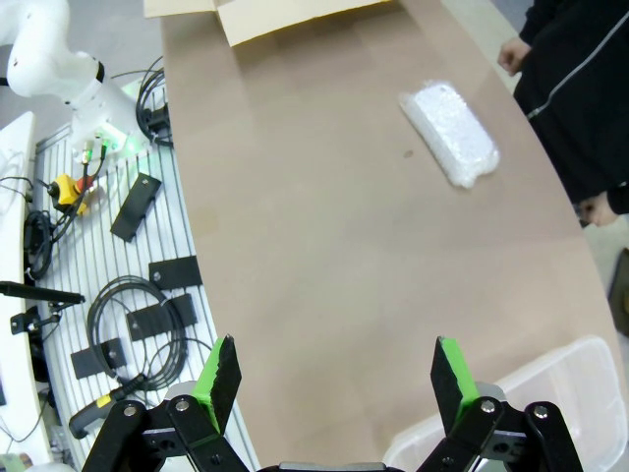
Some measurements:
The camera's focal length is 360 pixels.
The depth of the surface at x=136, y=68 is 1737 millimeters.
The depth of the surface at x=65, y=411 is 608 millimeters.
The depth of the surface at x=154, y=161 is 740 millimeters.
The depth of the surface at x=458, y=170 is 468 millimeters.
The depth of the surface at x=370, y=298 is 479 millimeters.
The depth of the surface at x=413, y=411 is 436 millimeters.
